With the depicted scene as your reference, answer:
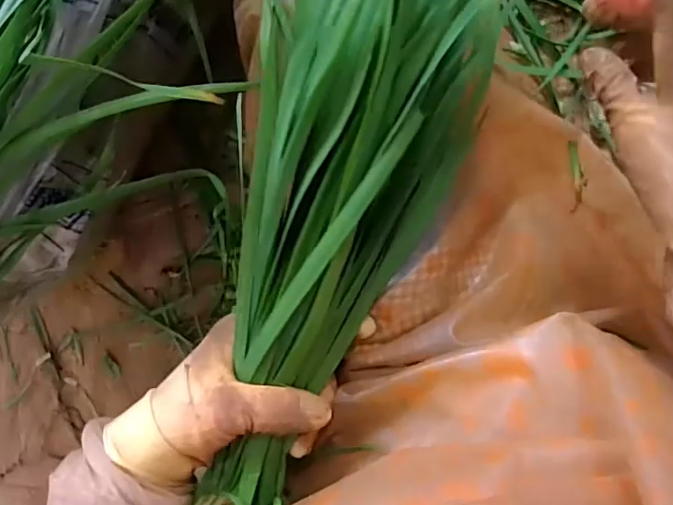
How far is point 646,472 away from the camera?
17.6 centimetres

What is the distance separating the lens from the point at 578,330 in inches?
9.74

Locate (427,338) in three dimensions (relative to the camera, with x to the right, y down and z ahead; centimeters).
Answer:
(4.9, 4.6, 30.0)

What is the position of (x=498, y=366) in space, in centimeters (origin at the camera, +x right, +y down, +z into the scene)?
(7.9, 5.5, 26.2)

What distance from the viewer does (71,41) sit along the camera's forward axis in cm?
28.1

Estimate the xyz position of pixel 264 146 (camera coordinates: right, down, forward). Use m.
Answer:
(-0.032, -0.048, 0.248)

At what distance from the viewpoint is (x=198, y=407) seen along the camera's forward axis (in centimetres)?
27.2

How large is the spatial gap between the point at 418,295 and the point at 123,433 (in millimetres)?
181

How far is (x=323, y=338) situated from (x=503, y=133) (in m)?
0.164

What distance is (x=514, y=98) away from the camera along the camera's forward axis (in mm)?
326

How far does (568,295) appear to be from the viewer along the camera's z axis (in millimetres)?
333

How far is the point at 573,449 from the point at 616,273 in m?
0.168

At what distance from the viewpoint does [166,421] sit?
0.911 ft

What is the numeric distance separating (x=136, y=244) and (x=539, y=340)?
0.532 m

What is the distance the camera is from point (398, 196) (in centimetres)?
27.7

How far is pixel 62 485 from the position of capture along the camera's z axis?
277 millimetres

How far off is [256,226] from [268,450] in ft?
0.419
